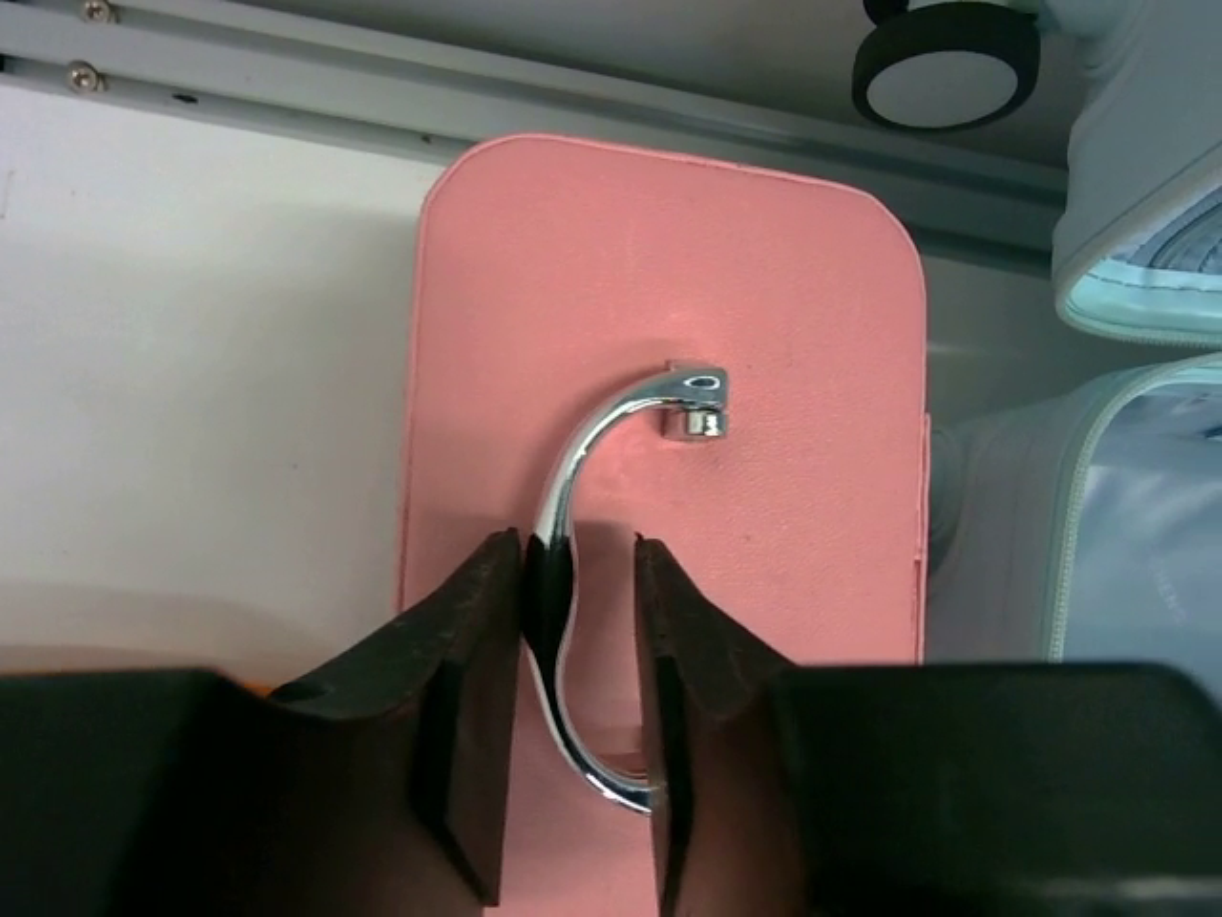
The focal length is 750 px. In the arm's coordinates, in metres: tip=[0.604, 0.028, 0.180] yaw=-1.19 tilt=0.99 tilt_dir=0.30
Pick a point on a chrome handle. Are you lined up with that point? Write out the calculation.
Chrome handle: pixel (690, 392)
Spot straight below the gripper: (584, 552)
Offset right in the image ≈ 0.020 m
Offset up in the image ≈ 0.032 m
Image right, in the arm's axes = (cos(yaw), sin(yaw)) = (cos(-1.19), sin(-1.19)) = (0.372, -0.928)
Image up, in the arm's axes = (-sin(yaw), cos(yaw)) = (0.928, 0.372)
Move = offset right · image right + offset up · image up = 0.020 · (0.372, -0.928) + 0.032 · (0.928, 0.372) = (0.037, -0.007) m
Target = tip + move = (0.604, 0.028) + (0.037, -0.007) = (0.641, 0.021) m
Length of the move = √(0.037² + (-0.007)²) = 0.038 m
Lined up (within 0.02 m)? 0.038 ≥ 0.02, so no
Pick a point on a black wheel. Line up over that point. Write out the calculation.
Black wheel: pixel (948, 65)
Spot straight below the gripper: (584, 552)
Offset right in the image ≈ 0.109 m
Offset up in the image ≈ 0.138 m
Image right, in the arm's axes = (cos(yaw), sin(yaw)) = (cos(-1.19), sin(-1.19)) = (0.372, -0.928)
Image up, in the arm's axes = (-sin(yaw), cos(yaw)) = (0.928, 0.372)
Move = offset right · image right + offset up · image up = 0.109 · (0.372, -0.928) + 0.138 · (0.928, 0.372) = (0.169, -0.050) m
Target = tip + move = (0.604, 0.028) + (0.169, -0.050) = (0.773, -0.022) m
Length of the move = √(0.169² + (-0.050)²) = 0.176 m
Already lined up (within 0.02 m)? 0.176 ≥ 0.02, so no
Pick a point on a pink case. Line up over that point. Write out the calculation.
Pink case: pixel (583, 266)
Spot straight below the gripper: (584, 552)
Offset right in the image ≈ 0.000 m
Offset up in the image ≈ 0.059 m
Image right, in the arm's axes = (cos(yaw), sin(yaw)) = (cos(-1.19), sin(-1.19)) = (0.372, -0.928)
Image up, in the arm's axes = (-sin(yaw), cos(yaw)) = (0.928, 0.372)
Move = offset right · image right + offset up · image up = 0.000 · (0.372, -0.928) + 0.059 · (0.928, 0.372) = (0.055, 0.022) m
Target = tip + move = (0.604, 0.028) + (0.055, 0.022) = (0.659, 0.050) m
Length of the move = √(0.055² + 0.022²) = 0.059 m
Already lined up (within 0.02 m)? 0.059 ≥ 0.02, so no
